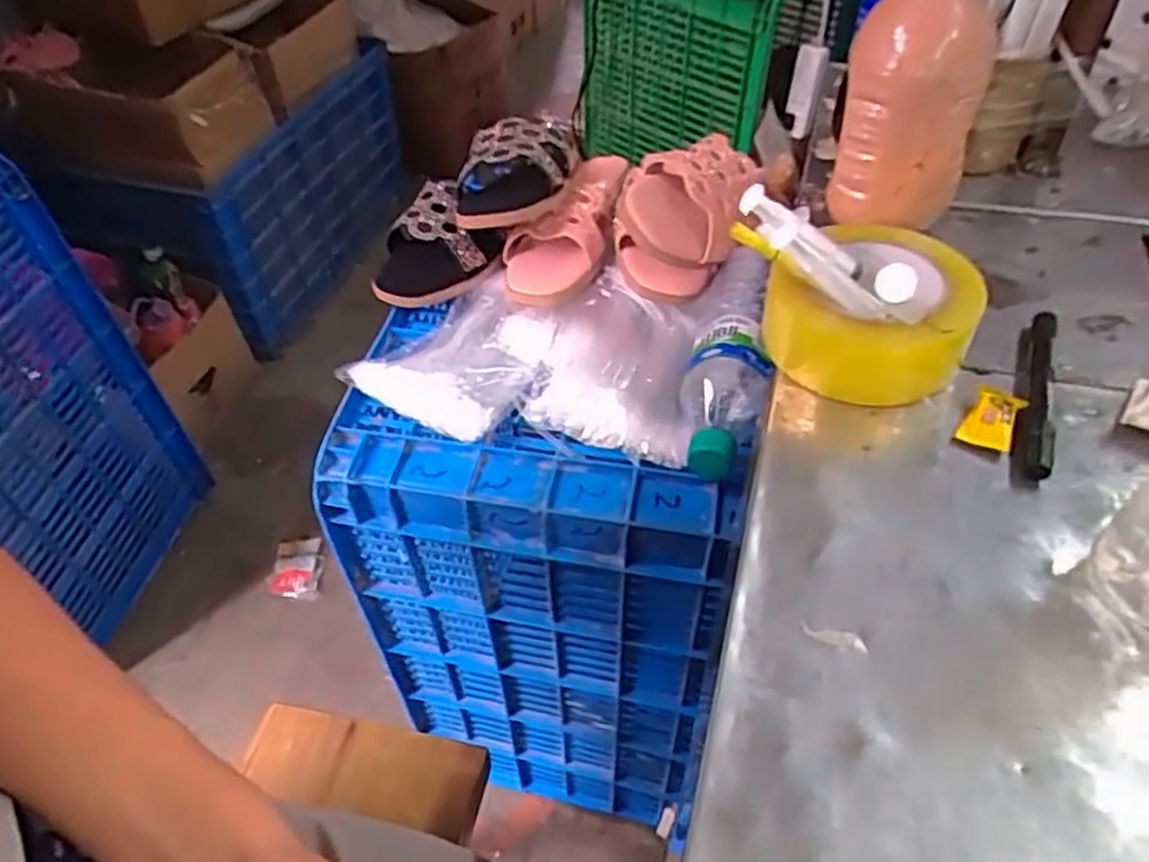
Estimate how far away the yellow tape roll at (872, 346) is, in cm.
46.8
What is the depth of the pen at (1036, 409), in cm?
44.5
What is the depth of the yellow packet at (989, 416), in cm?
44.0
